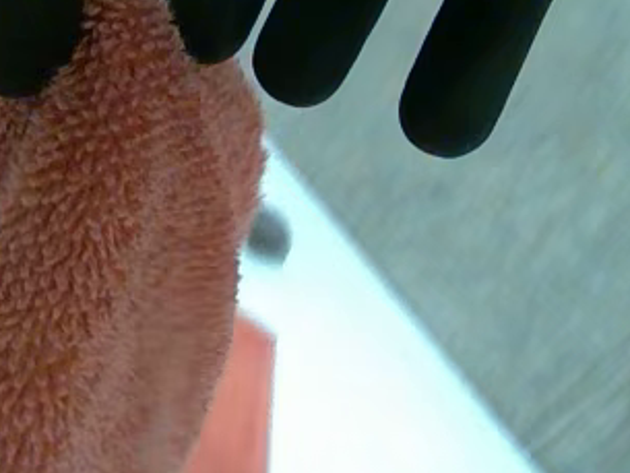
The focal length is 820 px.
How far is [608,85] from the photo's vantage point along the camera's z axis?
68.6cm

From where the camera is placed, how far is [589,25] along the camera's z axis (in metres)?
0.695

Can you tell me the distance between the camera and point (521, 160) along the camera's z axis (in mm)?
729

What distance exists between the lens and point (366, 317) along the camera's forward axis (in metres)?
0.728

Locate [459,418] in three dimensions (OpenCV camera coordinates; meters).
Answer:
(0.112, 0.142, 0.698)

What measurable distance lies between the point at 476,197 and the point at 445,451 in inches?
8.96

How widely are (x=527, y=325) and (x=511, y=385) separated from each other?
5.3 cm

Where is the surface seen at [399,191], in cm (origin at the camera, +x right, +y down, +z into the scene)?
(7.9, -4.5, 80.1)

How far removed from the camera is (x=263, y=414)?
20.08 inches

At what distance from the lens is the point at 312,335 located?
64.1 cm

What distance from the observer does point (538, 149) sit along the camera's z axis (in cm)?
72.1

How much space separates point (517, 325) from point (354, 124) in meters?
0.248

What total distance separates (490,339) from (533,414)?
0.220 ft

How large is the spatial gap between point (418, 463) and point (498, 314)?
184mm

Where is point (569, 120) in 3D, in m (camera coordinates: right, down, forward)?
(0.208, -0.098, 0.706)

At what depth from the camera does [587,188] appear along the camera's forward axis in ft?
2.285

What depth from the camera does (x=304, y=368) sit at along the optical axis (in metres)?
0.598
